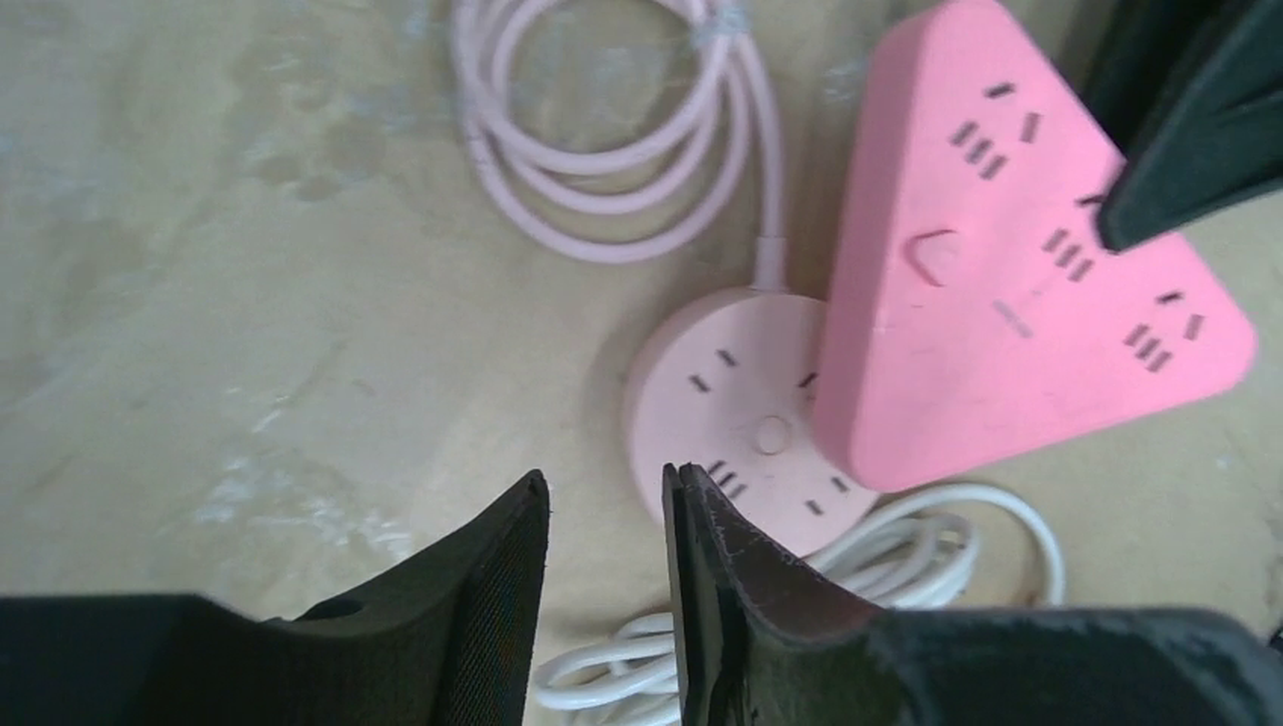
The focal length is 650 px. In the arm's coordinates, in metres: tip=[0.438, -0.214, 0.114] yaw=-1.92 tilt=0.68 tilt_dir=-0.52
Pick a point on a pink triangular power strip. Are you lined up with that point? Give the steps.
Pink triangular power strip: pixel (1012, 339)
Where the gripper would land if lowered vertically: (591, 387)
Offset right in the picture: about 0.117 m
Offset up in the picture: about 0.027 m
Picture right, in the arm's axes = (cos(yaw), sin(yaw)) = (cos(-1.92), sin(-1.92)) = (-0.342, -0.940)
Picture up, in the arm's axes = (-sin(yaw), cos(yaw)) = (0.940, -0.342)
Move = offset right * picture right + offset up * picture up = 0.117 * (-0.342, -0.940) + 0.027 * (0.940, -0.342) = (-0.015, -0.119) m
Target = tip + move = (0.438, -0.214) + (-0.015, -0.119) = (0.423, -0.333) m
Length of the move = sqrt((-0.015)^2 + (-0.119)^2) = 0.120 m
Lined up (within 0.02 m)? 0.120 >= 0.02, so no
